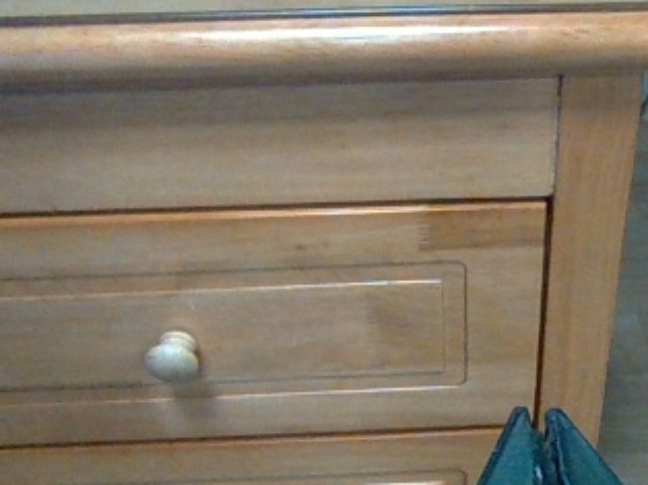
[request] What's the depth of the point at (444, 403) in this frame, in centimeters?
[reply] 45.0 cm
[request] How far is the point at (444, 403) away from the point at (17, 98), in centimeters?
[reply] 25.9 cm
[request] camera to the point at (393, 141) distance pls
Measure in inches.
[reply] 14.5 in
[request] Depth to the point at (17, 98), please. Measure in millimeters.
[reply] 373 mm
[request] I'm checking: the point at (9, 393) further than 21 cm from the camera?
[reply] yes
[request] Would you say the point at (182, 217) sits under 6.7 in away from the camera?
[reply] no
